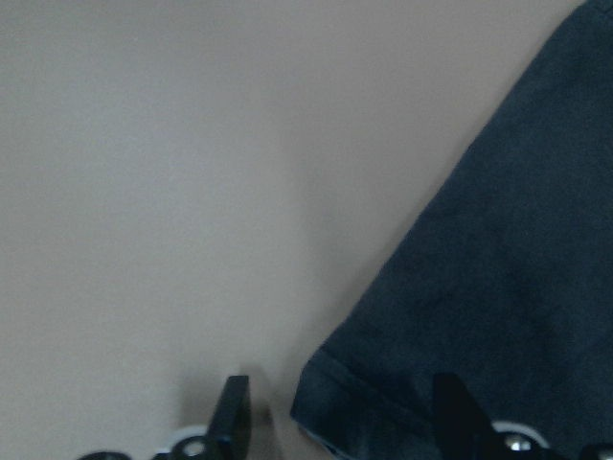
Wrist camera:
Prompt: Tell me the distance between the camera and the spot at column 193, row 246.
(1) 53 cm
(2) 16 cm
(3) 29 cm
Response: (2)

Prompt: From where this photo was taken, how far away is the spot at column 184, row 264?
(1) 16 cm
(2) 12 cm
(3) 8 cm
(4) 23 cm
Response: (1)

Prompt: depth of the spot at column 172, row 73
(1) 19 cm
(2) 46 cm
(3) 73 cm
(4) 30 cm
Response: (1)

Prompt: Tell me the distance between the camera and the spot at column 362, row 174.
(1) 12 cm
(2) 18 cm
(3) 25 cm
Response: (2)

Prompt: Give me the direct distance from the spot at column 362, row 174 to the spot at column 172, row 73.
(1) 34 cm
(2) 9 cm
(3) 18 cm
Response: (2)

